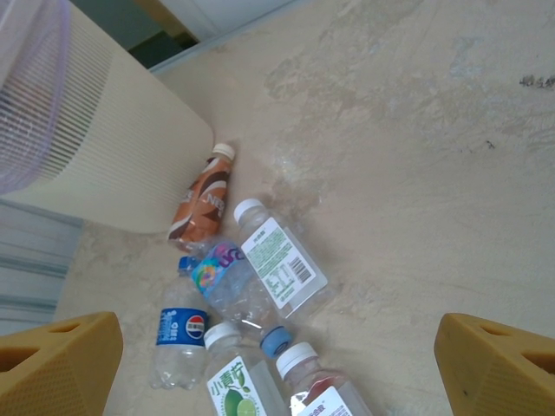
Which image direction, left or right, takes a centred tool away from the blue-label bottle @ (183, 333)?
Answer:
right
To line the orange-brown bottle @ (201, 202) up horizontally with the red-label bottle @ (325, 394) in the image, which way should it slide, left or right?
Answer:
right
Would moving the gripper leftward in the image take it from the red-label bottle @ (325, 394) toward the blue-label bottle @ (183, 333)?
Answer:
yes
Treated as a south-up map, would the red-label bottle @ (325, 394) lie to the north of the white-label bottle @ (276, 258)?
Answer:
yes
